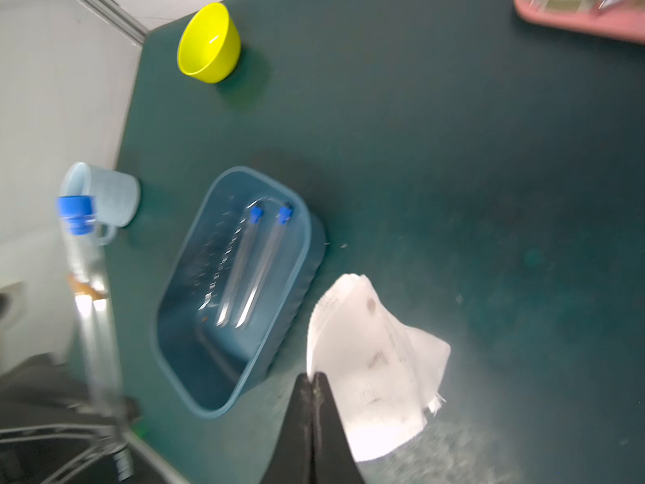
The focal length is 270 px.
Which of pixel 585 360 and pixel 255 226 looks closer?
pixel 585 360

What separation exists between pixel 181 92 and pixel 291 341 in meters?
0.498

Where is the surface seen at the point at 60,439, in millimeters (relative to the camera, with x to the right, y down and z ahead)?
(-159, 112, 156)

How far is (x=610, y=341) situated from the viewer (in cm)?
21.8

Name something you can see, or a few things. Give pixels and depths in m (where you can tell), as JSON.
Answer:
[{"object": "pink tray", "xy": [602, 23], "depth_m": 0.245}, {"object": "crumpled white paper wipe", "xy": [367, 368]}]

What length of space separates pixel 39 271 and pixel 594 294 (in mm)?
814

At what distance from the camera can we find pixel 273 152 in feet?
1.270

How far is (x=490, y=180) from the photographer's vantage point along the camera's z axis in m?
0.268

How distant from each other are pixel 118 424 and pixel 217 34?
0.539m

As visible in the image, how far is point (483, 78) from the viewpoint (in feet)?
0.942

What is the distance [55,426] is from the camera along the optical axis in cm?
15.3

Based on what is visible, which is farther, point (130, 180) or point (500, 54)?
point (130, 180)

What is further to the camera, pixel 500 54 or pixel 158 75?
pixel 158 75

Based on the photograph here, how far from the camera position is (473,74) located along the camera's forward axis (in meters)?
0.292

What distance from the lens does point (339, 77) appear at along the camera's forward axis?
360 mm

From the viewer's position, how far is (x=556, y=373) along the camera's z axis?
0.227 m

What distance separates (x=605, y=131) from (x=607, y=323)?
5.79 inches

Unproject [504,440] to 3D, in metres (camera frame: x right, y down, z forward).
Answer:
(0.147, 0.150, 0.232)
